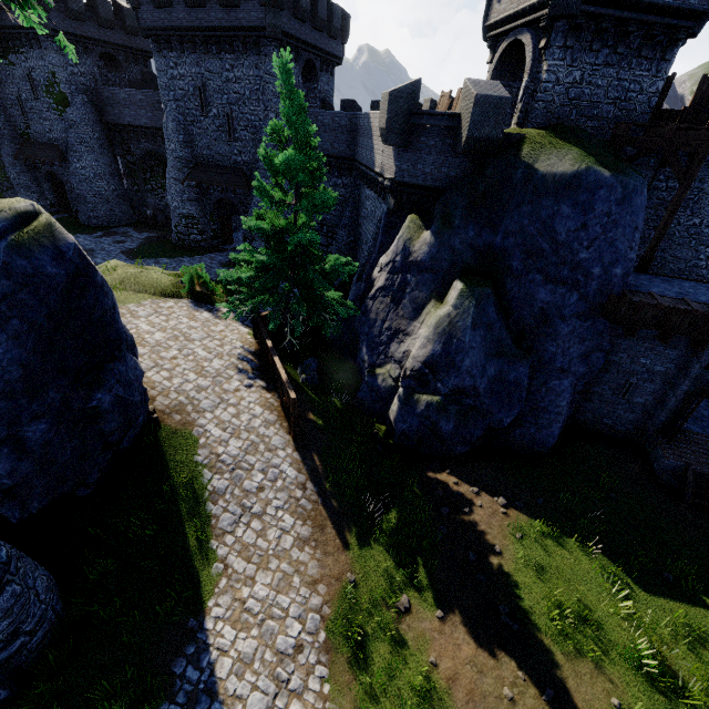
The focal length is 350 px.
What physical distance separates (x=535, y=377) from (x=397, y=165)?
409 inches

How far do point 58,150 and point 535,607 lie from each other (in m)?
45.6

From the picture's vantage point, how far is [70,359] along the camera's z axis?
669 centimetres

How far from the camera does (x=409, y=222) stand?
14.6 m

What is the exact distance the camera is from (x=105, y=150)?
32344mm

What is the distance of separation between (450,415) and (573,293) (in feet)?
20.0

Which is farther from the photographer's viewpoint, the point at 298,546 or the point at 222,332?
the point at 222,332

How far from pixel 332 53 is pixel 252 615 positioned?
35.6 meters

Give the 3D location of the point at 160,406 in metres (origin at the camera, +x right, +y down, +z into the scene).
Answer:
(-6.36, 1.69, 11.60)

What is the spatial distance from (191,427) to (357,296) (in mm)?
10609

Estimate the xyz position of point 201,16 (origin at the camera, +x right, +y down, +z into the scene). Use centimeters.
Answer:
(-964, -2126, 2227)

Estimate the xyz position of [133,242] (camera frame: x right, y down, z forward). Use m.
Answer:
(-19.03, -9.68, 30.53)

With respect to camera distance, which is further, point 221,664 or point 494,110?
point 494,110

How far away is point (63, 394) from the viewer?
21.8 ft

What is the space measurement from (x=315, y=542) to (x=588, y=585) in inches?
300

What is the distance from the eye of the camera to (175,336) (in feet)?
48.1

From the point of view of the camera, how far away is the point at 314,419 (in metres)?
13.5

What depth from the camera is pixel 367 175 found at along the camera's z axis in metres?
21.3

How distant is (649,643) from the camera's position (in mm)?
8562

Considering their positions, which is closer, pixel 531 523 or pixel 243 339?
pixel 531 523

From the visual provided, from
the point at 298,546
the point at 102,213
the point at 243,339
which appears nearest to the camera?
the point at 298,546

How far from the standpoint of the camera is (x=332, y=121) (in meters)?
24.0

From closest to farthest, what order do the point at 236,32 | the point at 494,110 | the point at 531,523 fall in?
the point at 531,523, the point at 494,110, the point at 236,32
